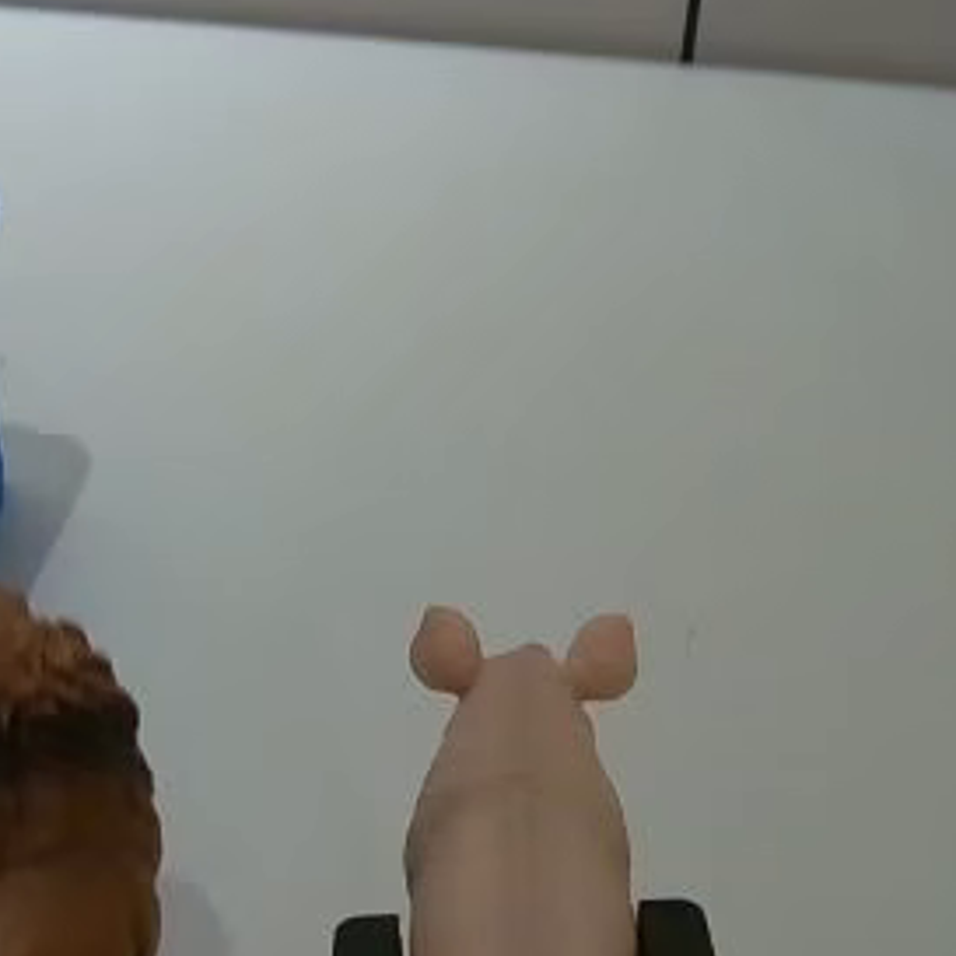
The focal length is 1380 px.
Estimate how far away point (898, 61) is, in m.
0.487
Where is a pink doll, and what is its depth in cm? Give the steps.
Position in the image: (513, 814)
Edge pixels: (411, 926), (632, 924)
Size in pixels = sqrt((632 - 411)**2 + (926 - 924)**2) = 221 px
Physical size ~ 2.6 cm
Distance = focal length * physical size / size in pixels = 1380 * 2.6 / 221 = 16.2 cm
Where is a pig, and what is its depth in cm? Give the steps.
Position in the image: (513, 919)
Edge pixels: (411, 926), (632, 924)
Size in pixels = sqrt((632 - 411)**2 + (926 - 924)**2) = 221 px
Physical size ~ 2.6 cm
Distance = focal length * physical size / size in pixels = 1380 * 2.6 / 221 = 16.2 cm
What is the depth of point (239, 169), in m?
0.421
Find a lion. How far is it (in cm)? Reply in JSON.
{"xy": [29, 887], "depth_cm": 17.1}
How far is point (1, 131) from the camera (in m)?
0.434
